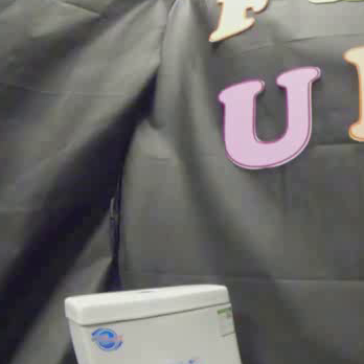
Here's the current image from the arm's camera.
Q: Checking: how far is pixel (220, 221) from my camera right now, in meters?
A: approx. 0.931 meters
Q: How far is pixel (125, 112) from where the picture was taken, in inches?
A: approx. 44.2 inches
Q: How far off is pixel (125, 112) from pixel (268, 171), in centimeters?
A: approx. 55.1 centimeters
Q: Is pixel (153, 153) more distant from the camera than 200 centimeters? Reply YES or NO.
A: NO
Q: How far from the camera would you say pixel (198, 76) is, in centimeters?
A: approx. 111.7 centimeters
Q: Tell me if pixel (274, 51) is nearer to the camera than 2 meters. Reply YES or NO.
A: YES
